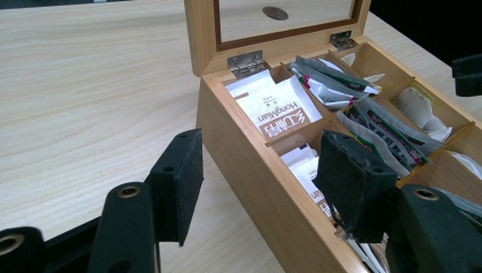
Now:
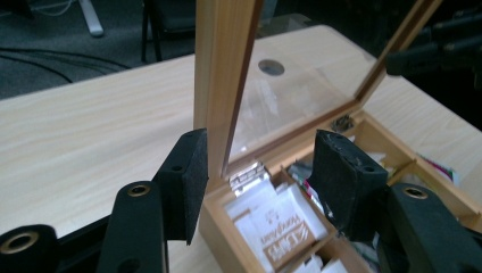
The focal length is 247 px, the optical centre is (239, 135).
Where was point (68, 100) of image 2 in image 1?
[71, 17]
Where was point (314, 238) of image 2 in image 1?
[310, 122]
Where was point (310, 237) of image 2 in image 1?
[307, 121]
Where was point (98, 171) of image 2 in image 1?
[98, 75]
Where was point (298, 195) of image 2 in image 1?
[297, 85]
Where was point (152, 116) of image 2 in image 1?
[155, 38]
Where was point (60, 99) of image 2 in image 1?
[63, 15]
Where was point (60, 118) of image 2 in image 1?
[62, 30]
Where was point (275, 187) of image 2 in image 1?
[274, 82]
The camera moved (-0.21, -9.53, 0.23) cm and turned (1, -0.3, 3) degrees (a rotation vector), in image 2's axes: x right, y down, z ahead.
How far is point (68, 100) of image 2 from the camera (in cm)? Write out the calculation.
In image 1: (71, 17)
Lens distortion: small
Corrected for the turn = (71, 17) rotated by (-1, 0.3, -3) degrees = (68, 31)
Disparity in y = 31 - 100 = -69 px
Pixels from centre = 31 - 135 = -104 px
Depth = (focal length × move down - pixels from centre × move ahead) / disparity = (247 × (-9.53) - (-104) × 0.23) / (-69) = (-2353.91 - (-23.92)) / (-69) = -2329.99 / (-69) = 33.8 cm
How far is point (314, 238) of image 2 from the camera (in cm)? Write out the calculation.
In image 1: (310, 122)
Lens distortion: small
Corrected for the turn = (310, 122) rotated by (-1, 0.3, -3) degrees = (311, 123)
Disparity in y = 123 - 238 = -115 px
Pixels from centre = 123 - 135 = -12 px
Depth = (focal length × move down - pixels from centre × move ahead) / disparity = (247 × (-9.53) - (-12) × 0.23) / (-115) = (-2353.91 - (-2.76)) / (-115) = -2351.15 / (-115) = 20.4 cm
